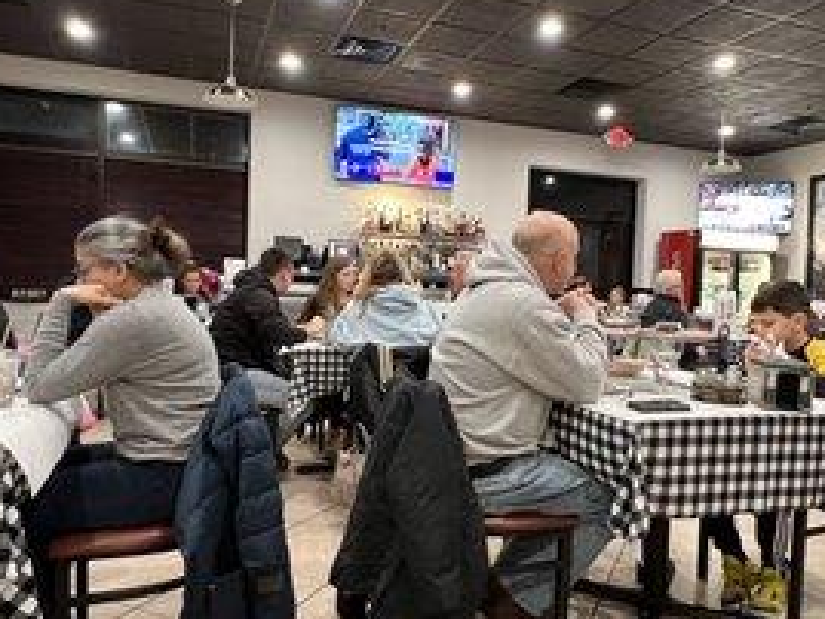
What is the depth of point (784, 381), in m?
2.318
